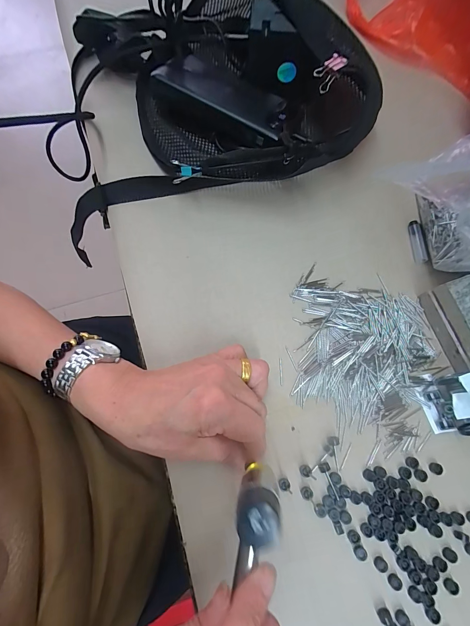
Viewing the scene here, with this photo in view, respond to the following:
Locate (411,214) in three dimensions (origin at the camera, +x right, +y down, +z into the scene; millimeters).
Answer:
(186, -104, 308)

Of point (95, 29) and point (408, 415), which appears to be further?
point (95, 29)

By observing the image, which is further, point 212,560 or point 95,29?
point 95,29

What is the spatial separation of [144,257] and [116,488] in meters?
0.208

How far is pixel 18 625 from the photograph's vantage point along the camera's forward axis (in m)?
0.158

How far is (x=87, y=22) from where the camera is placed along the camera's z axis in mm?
289

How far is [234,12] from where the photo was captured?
1.176 ft

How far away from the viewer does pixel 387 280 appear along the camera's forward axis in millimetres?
294

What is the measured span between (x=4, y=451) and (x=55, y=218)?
52.87 inches

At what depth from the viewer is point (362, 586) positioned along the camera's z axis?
0.738 ft

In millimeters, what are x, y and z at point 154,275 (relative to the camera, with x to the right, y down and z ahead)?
(-79, -37, 289)

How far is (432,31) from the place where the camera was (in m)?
0.367

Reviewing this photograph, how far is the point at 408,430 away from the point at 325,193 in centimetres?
24.4

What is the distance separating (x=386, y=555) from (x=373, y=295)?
0.711ft

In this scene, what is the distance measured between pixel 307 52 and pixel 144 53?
17.3cm

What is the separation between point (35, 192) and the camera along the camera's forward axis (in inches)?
46.57

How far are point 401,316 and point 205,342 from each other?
7.40 inches

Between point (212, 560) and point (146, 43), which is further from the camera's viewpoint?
point (146, 43)

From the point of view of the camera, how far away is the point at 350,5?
0.389 metres

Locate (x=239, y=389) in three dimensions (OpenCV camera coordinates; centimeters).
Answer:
(0.4, 5.8, 22.0)

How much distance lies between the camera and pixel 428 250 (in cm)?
29.2
